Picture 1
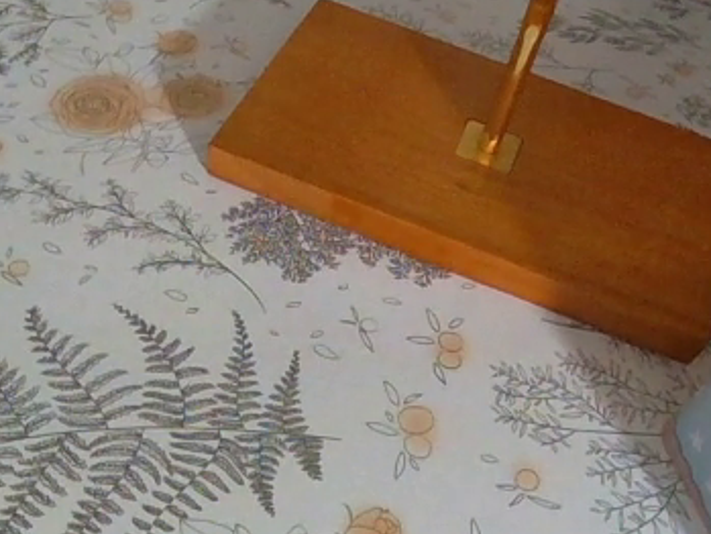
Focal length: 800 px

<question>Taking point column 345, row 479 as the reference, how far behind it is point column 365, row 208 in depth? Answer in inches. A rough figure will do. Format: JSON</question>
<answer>{"value_in": 2}</answer>
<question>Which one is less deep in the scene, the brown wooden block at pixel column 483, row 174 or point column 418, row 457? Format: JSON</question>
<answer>{"value": "point column 418, row 457"}</answer>
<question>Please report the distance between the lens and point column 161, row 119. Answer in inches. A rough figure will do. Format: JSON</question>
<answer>{"value_in": 14}</answer>
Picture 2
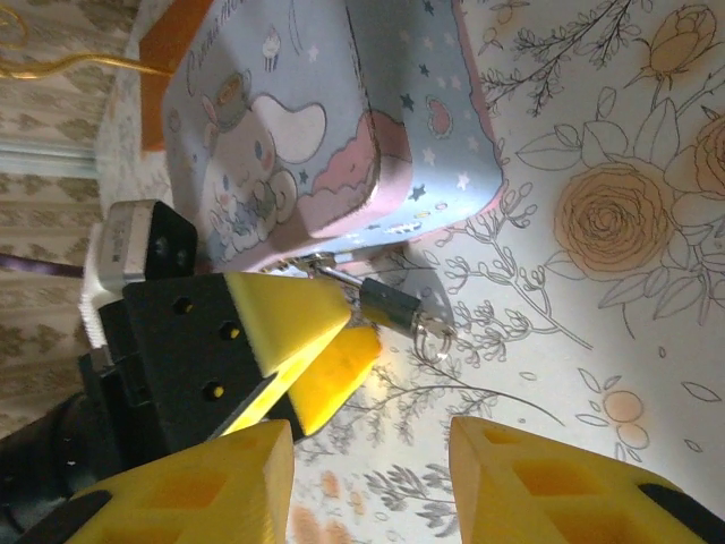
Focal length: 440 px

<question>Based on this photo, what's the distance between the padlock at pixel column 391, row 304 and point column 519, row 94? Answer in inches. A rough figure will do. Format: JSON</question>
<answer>{"value_in": 4}</answer>
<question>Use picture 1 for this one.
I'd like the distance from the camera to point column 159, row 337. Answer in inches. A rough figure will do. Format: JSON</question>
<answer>{"value_in": 11}</answer>
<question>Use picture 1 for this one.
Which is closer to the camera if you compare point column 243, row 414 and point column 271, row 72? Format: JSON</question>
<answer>{"value": "point column 243, row 414"}</answer>
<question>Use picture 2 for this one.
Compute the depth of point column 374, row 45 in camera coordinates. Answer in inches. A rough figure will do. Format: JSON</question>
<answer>{"value_in": 6}</answer>
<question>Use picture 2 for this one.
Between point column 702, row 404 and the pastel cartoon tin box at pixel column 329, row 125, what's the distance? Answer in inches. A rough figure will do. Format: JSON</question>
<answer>{"value_in": 6}</answer>
